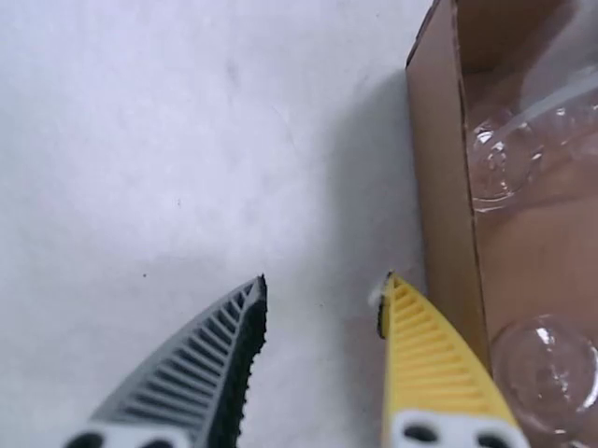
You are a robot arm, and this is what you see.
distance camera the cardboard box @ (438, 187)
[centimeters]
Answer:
~13.1 cm
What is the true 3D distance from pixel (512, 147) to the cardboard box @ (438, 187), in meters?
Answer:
~0.046 m
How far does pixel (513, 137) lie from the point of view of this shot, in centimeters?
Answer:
~15.5 cm
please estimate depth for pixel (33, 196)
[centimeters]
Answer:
~15.7 cm
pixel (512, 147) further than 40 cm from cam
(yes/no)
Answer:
no
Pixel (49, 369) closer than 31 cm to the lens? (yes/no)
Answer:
yes
